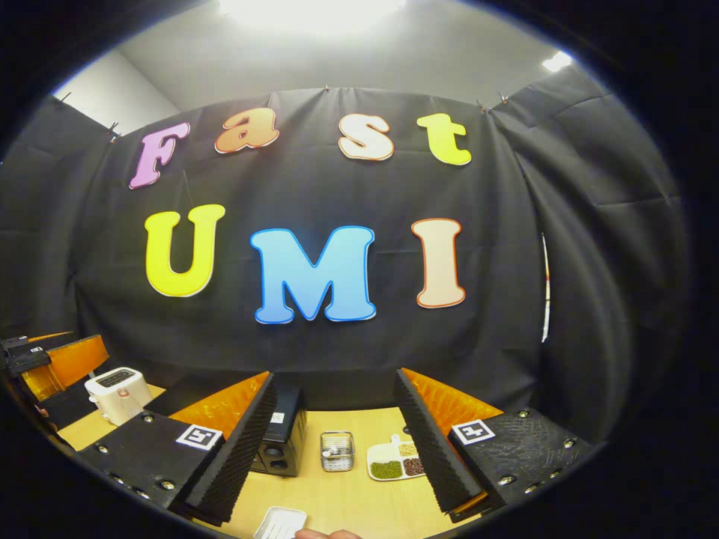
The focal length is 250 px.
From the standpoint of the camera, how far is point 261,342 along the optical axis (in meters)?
0.59

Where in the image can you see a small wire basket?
[338,451]

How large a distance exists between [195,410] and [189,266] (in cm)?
66.1

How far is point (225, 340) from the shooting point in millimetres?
580

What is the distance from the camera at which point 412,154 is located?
2.165 feet

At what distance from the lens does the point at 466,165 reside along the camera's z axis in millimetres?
676

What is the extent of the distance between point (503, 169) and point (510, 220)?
0.21 meters

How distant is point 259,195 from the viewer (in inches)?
23.81

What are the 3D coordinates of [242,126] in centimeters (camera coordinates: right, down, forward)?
(-37.8, -56.2, 60.9)

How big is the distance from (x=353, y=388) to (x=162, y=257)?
0.74m

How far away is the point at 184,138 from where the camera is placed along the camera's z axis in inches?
22.89

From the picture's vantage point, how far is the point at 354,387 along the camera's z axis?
0.61 m

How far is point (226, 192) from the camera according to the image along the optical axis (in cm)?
59.4

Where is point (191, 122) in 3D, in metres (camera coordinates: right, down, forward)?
(-0.623, -0.669, 0.585)

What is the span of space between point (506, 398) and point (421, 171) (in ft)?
2.90
